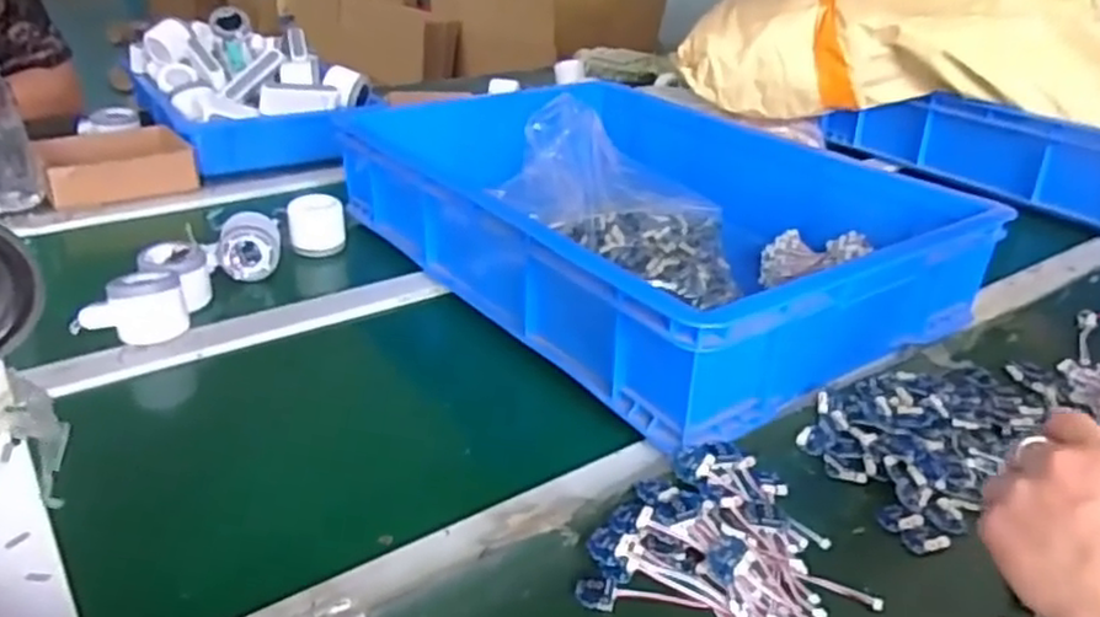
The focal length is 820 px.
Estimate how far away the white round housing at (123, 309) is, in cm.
71.9
